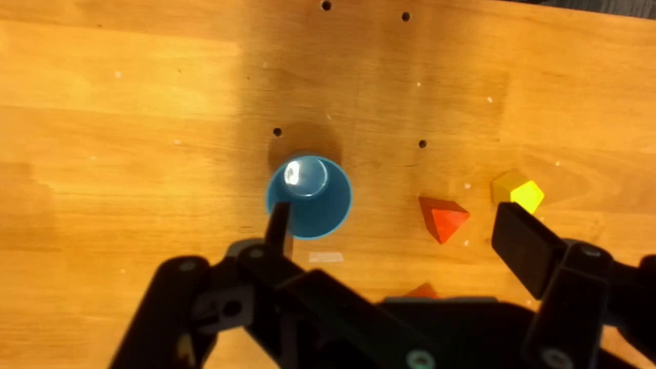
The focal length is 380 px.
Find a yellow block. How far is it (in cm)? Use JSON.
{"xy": [515, 193], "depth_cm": 42.7}
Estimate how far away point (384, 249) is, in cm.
44.7
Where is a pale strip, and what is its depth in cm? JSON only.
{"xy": [326, 256], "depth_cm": 44.7}
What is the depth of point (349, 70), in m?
0.398
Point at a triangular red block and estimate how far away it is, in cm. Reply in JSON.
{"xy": [447, 221], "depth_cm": 41.8}
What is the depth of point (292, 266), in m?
0.108
